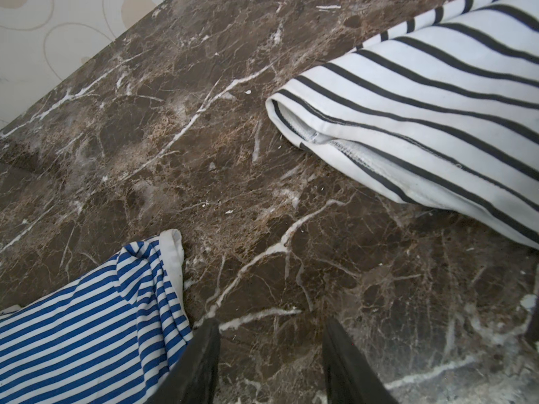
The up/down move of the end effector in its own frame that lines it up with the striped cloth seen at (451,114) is 7 cm up.
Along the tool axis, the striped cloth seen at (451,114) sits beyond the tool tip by 11 cm.
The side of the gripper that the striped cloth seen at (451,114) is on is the right.
